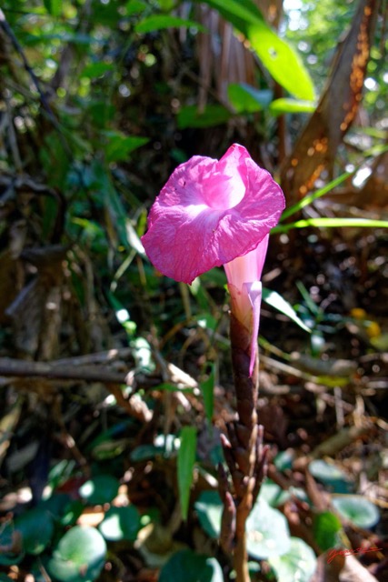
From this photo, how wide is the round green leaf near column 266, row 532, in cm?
3cm
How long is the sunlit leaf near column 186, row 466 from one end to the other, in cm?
5cm
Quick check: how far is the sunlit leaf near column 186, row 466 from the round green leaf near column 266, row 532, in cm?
7cm
